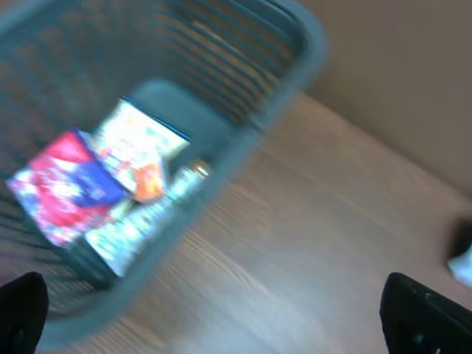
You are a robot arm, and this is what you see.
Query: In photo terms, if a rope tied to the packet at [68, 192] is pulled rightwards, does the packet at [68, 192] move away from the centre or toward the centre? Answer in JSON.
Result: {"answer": "toward the centre"}
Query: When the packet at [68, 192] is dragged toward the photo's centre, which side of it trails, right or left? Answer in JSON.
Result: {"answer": "left"}
